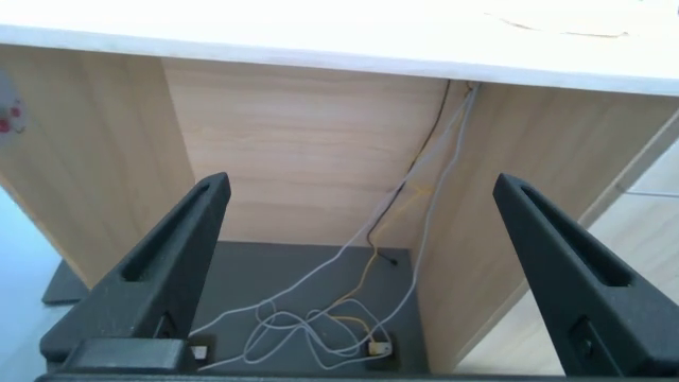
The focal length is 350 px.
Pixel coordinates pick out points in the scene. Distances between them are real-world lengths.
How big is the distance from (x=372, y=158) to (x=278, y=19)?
2.293 feet

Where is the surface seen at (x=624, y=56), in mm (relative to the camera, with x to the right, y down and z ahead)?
(271, -134, 335)

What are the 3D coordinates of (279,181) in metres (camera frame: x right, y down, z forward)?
(-0.182, -0.047, 1.080)

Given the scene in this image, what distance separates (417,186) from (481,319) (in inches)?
17.43

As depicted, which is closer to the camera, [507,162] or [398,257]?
[507,162]

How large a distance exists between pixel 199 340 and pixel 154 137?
24.82 inches

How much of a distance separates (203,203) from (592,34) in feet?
1.449

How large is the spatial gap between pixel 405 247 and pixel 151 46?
115.9cm

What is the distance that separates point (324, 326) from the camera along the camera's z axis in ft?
3.674

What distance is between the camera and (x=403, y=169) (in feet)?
3.433

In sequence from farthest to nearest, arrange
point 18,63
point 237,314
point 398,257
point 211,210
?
point 398,257 → point 237,314 → point 18,63 → point 211,210

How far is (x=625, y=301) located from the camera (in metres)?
0.079

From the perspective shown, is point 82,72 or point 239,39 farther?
point 82,72

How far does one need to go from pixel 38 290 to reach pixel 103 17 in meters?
1.106

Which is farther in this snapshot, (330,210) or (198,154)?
(330,210)

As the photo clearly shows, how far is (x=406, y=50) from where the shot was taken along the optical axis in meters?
0.304

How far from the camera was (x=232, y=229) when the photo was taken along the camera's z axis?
1.242 metres

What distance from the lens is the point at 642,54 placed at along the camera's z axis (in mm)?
344

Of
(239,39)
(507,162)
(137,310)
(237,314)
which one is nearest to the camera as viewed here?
(137,310)

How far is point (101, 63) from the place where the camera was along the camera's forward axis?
601 millimetres

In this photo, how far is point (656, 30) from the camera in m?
0.406

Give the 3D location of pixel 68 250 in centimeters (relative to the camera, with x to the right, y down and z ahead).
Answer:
(-41.4, 8.2, 53.9)

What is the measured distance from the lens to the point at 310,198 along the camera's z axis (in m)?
1.137
